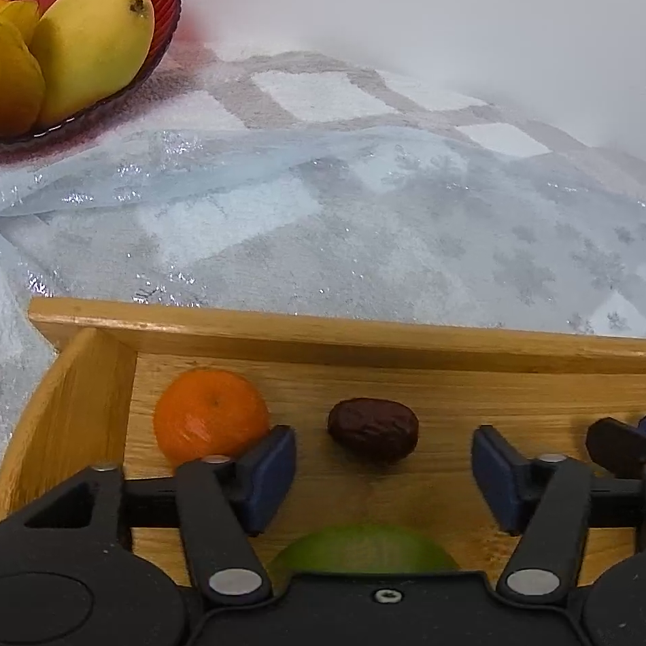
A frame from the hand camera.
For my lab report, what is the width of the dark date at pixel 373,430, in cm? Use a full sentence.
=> The width across the dark date at pixel 373,430 works out to 3.2cm.
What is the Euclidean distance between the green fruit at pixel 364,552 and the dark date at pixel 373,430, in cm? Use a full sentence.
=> The segment joining the green fruit at pixel 364,552 and the dark date at pixel 373,430 has a length of 5.5cm.
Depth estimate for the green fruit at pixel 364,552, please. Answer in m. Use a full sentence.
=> The estimated depth of the green fruit at pixel 364,552 from the camera is 0.118m.
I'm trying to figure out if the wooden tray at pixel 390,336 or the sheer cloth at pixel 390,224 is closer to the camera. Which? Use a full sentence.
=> In the comparison between the wooden tray at pixel 390,336 and the sheer cloth at pixel 390,224, the closer to the camera is the wooden tray.
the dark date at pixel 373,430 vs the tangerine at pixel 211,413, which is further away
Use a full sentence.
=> Of the dark date at pixel 373,430 and the tangerine at pixel 211,413, the one with the larger depth is the dark date.
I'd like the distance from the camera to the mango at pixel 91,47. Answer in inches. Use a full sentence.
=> The distance between the lens and the mango at pixel 91,47 is 8.8in.
